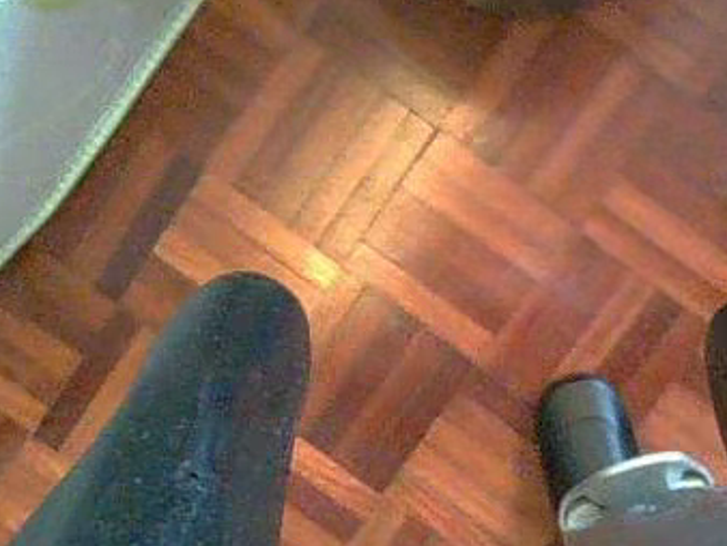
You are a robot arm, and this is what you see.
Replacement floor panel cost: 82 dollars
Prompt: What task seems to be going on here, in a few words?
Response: No clear task; gripper over the floor

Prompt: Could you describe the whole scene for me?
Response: The view looks down at a reddish-brown wooden floor laid in a pattern of short strips, with a bright patch of light on it. Dark rounded gripper parts reach in from the bottom, including a black cylinder beside a silvery metal piece. A pale, greyish item with a light edge sits in the top left corner.

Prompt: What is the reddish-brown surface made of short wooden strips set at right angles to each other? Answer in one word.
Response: Floor

Prompt: If I'm looking through this camera, how far away is the parquet floor at pixel column 461, row 259 in centimetres?
Response: 63.7 cm

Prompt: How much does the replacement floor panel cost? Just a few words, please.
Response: 82 dollars

